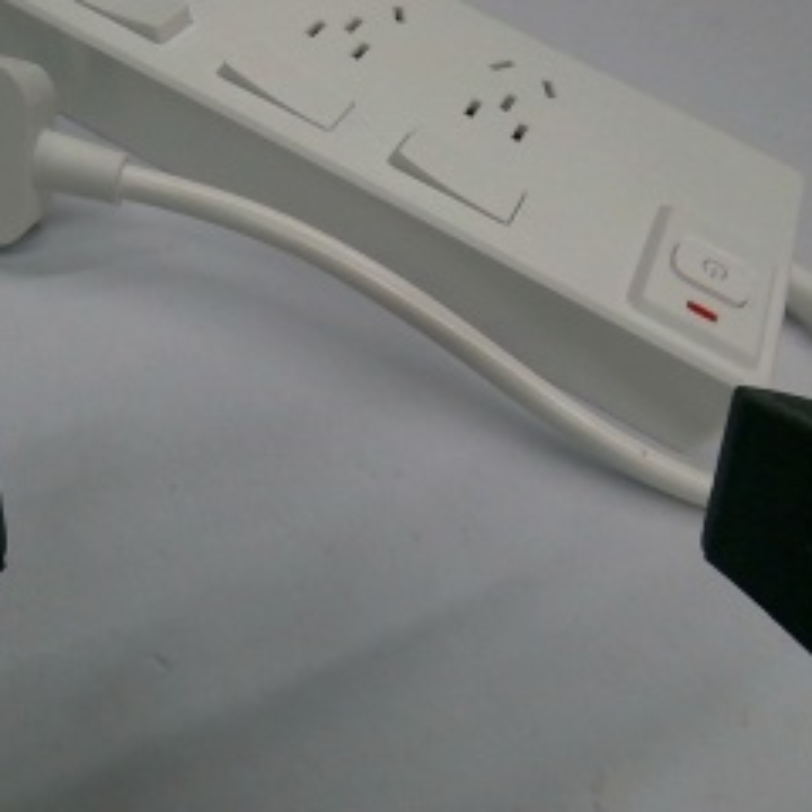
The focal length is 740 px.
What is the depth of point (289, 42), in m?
0.18
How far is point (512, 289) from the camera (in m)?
0.15
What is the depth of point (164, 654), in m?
0.12
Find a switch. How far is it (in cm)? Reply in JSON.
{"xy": [715, 272], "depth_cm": 15.6}
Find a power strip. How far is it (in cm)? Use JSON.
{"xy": [570, 211], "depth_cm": 16.2}
